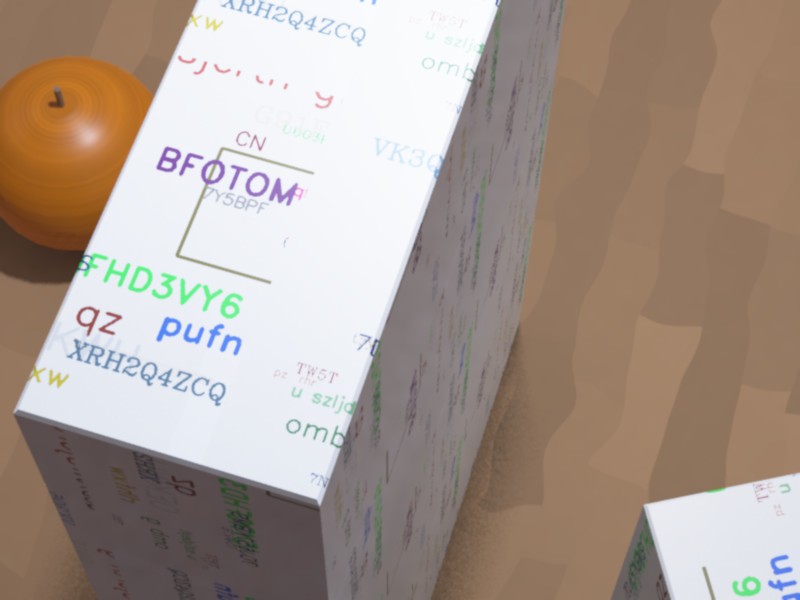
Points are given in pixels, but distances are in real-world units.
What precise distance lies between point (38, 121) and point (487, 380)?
182 mm

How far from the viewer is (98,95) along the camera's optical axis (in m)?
0.65

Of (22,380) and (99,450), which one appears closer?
(99,450)

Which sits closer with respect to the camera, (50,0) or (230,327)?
(230,327)

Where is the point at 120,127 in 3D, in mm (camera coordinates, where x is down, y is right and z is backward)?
(-61, -98, -650)

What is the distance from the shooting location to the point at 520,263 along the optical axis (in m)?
0.61

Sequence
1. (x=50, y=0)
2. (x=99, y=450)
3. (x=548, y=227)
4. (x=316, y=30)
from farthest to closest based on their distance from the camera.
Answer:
(x=50, y=0) → (x=548, y=227) → (x=316, y=30) → (x=99, y=450)

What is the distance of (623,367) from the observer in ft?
2.22

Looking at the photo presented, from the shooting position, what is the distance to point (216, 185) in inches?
13.69

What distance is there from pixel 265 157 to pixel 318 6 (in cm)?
3.6

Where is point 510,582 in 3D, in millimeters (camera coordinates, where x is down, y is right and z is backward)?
(97, 38, -638)

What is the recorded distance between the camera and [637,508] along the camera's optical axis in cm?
65.1

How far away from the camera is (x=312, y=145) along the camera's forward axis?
35.2 cm

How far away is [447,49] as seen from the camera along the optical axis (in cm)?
36.2

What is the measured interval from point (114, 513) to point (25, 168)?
1.007ft

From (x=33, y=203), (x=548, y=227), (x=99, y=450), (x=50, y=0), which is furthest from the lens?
(x=50, y=0)

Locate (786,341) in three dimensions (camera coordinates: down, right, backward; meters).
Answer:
(0.015, 0.142, -0.681)

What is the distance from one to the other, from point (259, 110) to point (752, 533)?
17.2cm

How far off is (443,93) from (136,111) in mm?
318

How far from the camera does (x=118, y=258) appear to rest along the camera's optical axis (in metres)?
0.34

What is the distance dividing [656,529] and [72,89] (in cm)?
30.0

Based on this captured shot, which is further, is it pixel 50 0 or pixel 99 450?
pixel 50 0

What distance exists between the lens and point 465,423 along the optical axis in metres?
0.57
